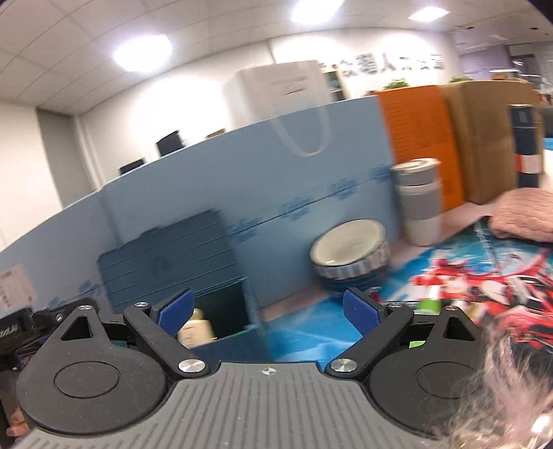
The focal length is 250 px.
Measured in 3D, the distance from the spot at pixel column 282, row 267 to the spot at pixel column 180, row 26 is 3.093 m.
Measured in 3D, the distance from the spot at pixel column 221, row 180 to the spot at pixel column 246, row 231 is 0.082 m.
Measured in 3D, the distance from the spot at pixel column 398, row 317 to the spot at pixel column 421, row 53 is 5.920 m.
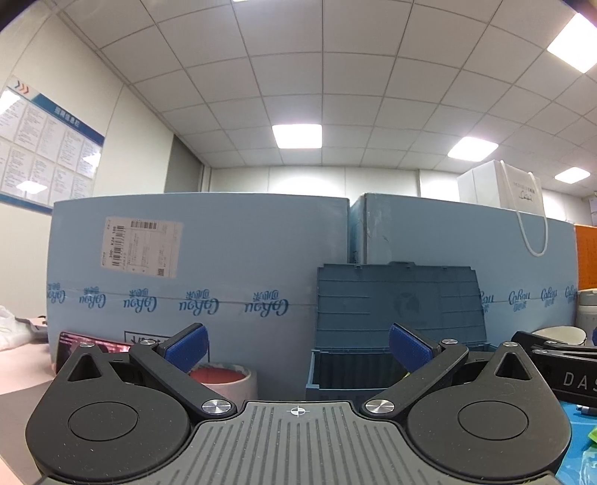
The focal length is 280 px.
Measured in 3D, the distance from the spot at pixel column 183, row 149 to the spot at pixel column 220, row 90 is 1.362 m.
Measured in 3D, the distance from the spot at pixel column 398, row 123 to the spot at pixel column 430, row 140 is 0.618 m.
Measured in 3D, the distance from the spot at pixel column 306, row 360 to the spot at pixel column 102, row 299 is 0.296 m.
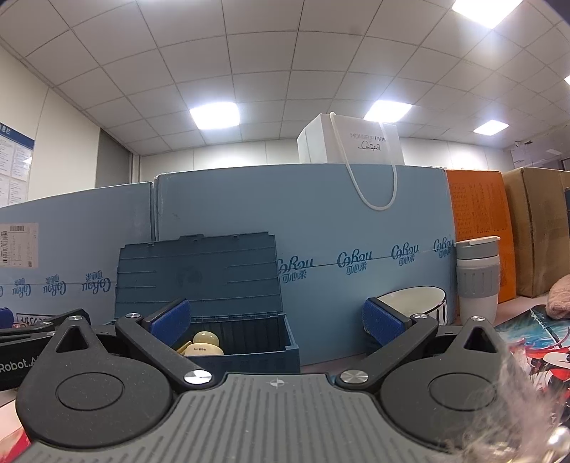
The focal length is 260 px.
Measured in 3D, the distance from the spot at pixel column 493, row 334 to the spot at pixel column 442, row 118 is 4.540 m.
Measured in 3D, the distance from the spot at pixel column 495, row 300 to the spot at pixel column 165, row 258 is 0.488 m.
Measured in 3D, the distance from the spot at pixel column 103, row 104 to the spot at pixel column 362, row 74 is 2.908 m.
